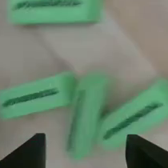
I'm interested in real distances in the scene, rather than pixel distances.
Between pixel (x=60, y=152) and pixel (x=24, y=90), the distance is five centimetres.
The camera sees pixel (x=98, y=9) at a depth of seventeen centimetres.
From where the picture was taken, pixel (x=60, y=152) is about nineteen centimetres away.
